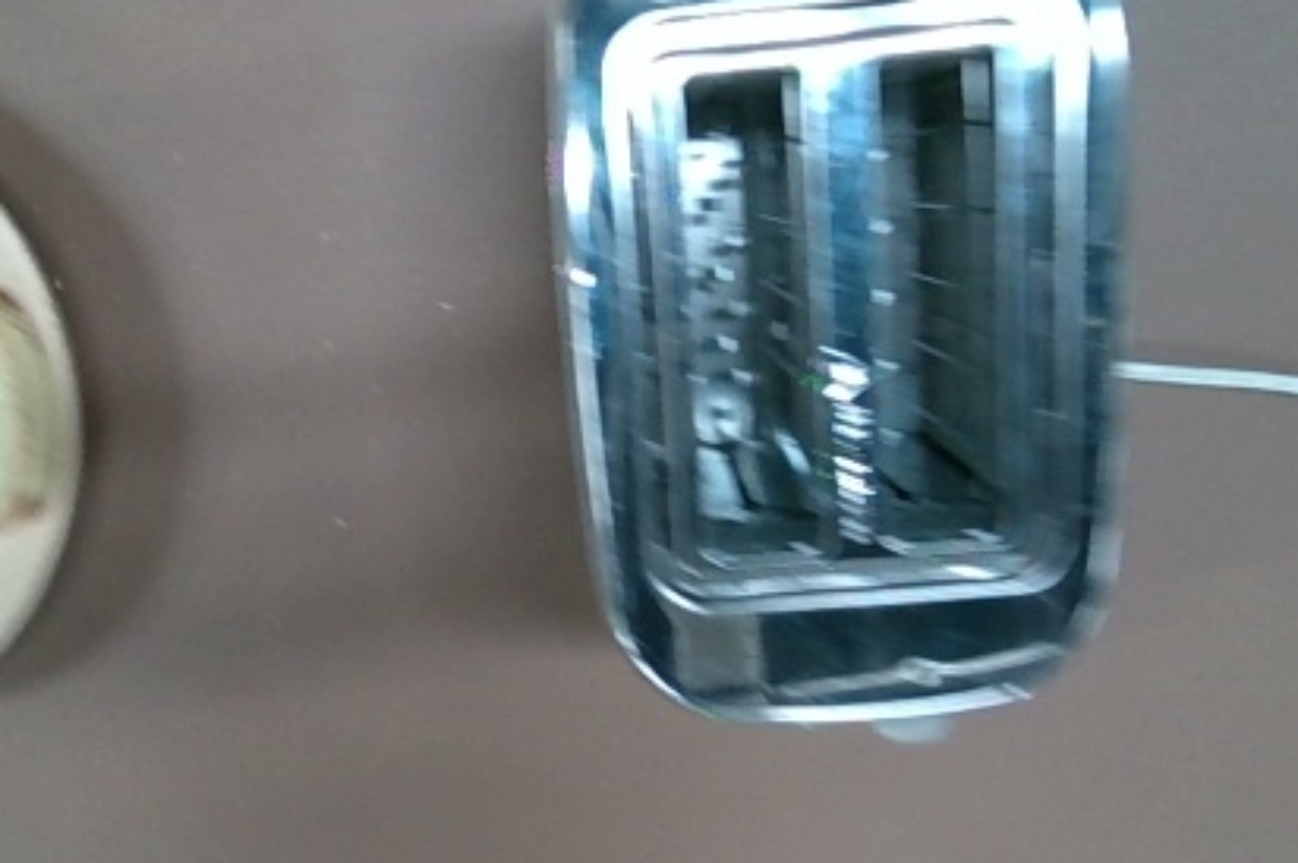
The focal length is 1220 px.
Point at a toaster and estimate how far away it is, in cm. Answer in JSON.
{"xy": [842, 275], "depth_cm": 33.9}
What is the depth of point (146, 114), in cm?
51.6
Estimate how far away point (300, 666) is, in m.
0.568
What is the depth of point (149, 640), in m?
0.572
